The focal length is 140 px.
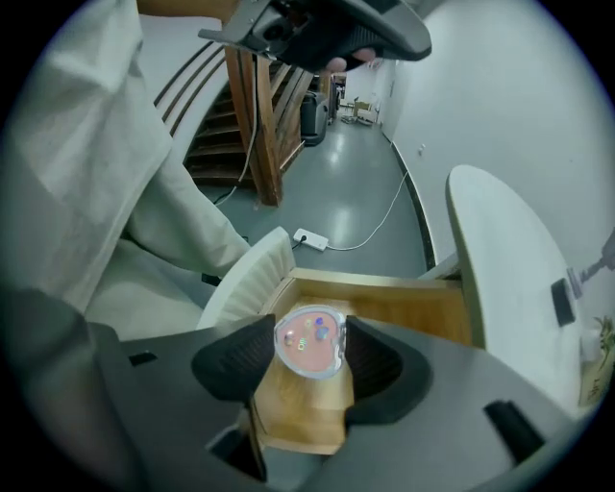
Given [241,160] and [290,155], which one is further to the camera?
[290,155]

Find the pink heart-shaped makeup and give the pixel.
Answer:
[309, 342]

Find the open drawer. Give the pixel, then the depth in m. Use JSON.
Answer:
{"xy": [407, 303], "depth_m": 0.245}

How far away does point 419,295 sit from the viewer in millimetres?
206

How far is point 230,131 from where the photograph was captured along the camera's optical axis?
4.016 ft

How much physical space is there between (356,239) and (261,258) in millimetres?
964

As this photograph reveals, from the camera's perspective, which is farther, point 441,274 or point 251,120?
point 251,120

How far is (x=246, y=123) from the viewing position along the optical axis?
0.643m

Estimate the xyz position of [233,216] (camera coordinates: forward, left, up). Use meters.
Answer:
(1.126, 0.648, 0.248)

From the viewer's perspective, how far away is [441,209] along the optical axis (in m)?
0.821

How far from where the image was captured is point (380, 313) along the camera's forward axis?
0.250m

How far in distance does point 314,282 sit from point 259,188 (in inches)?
41.73

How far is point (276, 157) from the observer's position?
91.0 cm

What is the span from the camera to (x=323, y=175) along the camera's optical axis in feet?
4.712

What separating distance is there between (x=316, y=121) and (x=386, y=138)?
1.644 metres

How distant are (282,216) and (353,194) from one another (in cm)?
68.0

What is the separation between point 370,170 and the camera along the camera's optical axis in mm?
1538

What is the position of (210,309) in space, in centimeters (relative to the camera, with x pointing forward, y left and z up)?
(10.3, 8.4, -5.4)
